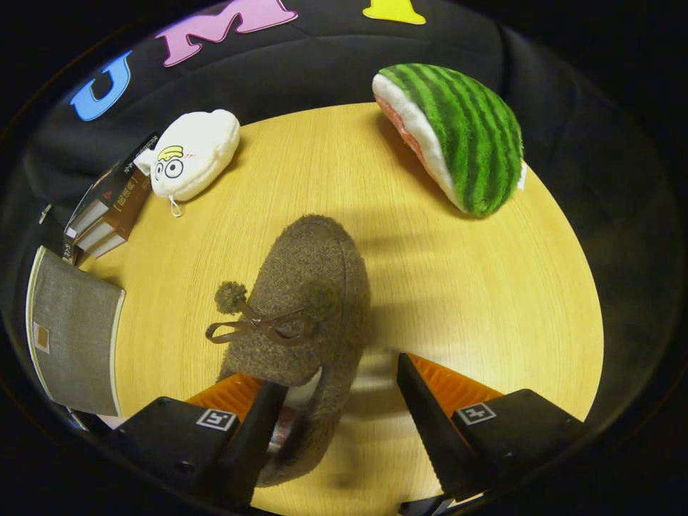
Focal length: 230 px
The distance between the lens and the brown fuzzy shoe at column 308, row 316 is 12.7 centimeters.
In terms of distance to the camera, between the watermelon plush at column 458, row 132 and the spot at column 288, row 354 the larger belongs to the watermelon plush at column 458, row 132.
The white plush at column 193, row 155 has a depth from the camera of 26.0 centimeters.
